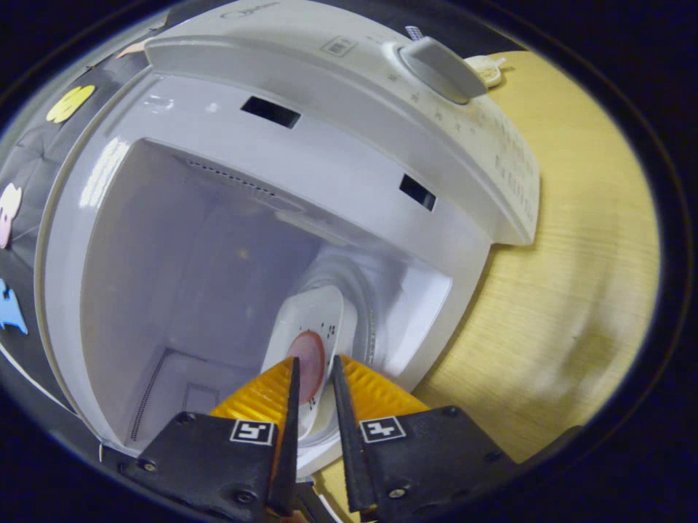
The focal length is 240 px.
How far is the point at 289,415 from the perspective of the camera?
0.222 feet

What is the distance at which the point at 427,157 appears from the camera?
0.285 ft

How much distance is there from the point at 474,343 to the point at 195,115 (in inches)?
8.52

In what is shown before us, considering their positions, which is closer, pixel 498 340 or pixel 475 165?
pixel 475 165

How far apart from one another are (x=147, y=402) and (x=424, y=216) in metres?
0.340

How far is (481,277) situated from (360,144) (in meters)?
0.142

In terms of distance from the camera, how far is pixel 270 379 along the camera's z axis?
3.81 inches

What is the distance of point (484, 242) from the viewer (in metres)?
0.134

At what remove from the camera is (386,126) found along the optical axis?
75 mm

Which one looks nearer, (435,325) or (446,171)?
(446,171)

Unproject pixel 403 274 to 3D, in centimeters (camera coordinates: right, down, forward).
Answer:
(3.9, 1.1, 16.4)

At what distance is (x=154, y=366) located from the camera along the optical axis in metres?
0.205

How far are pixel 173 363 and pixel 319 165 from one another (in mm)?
378

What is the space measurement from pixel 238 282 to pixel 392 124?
0.356m

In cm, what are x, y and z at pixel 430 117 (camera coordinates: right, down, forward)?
(3.5, -6.3, 7.0)

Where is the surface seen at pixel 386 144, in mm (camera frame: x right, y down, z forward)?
(18, -55, 85)

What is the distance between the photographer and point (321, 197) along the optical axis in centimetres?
8.8

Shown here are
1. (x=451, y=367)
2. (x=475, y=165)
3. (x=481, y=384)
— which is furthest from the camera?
(x=451, y=367)

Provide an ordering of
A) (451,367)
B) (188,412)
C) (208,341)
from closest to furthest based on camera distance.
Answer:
(188,412), (451,367), (208,341)

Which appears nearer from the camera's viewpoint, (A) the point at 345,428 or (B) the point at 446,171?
(A) the point at 345,428

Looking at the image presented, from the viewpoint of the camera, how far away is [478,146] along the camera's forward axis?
0.276ft

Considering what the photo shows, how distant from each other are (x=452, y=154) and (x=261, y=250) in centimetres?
33.6

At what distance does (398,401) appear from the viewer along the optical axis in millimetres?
84
